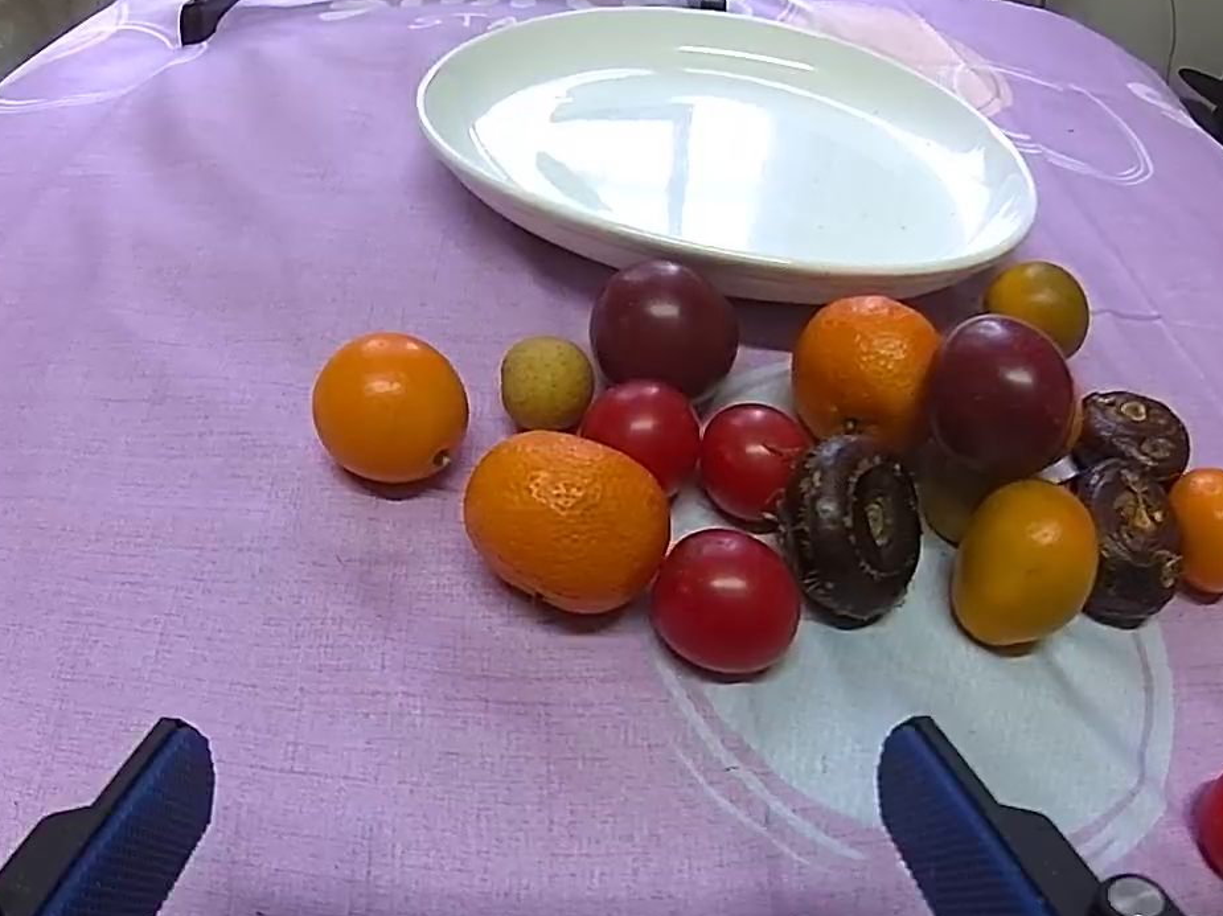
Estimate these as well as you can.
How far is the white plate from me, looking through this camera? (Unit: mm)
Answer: 317 mm
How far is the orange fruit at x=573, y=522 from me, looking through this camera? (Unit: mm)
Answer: 161 mm
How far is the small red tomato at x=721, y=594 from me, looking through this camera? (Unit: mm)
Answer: 162 mm
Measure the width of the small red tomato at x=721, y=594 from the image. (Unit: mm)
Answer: 32 mm
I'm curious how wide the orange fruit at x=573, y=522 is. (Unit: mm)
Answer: 42 mm
